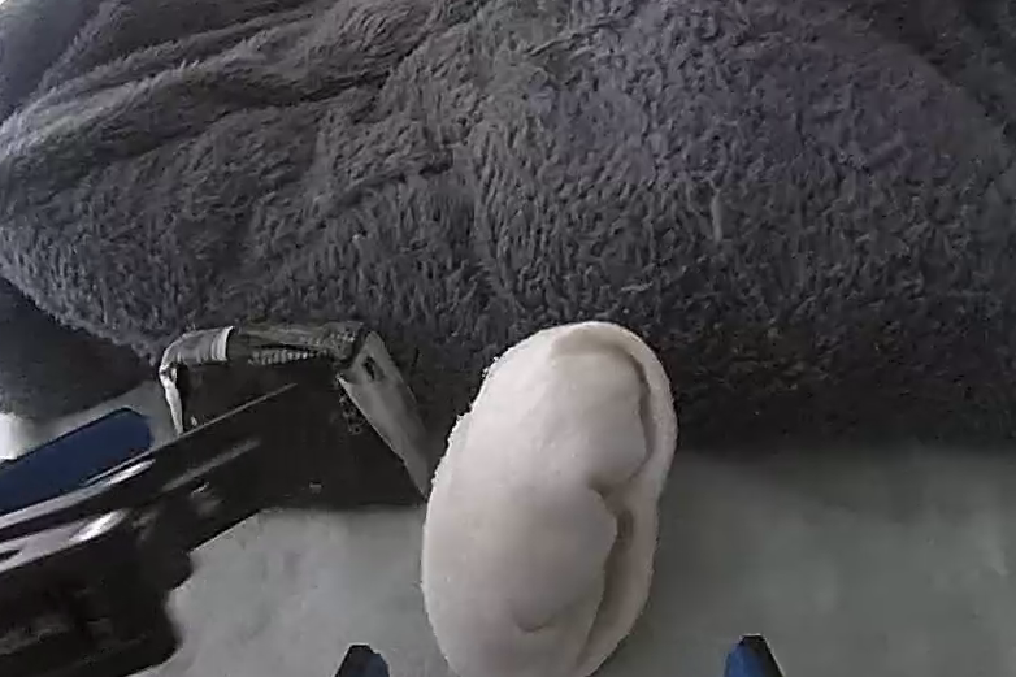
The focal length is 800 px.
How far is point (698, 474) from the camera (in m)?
0.195
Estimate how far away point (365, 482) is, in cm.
21.5
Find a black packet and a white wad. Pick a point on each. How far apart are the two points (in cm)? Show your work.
Black packet: pixel (352, 456), depth ≈ 20.6 cm
White wad: pixel (559, 510), depth ≈ 13.5 cm
Gap in the image plane ≈ 5.5 cm
Depth gap = 20.6 − 13.5 = 7.1 cm
Total distance = √(gap in the image plane² + depth gap²) = √(5.5² + 7.1²) = 9.0 cm
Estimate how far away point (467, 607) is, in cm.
14.1
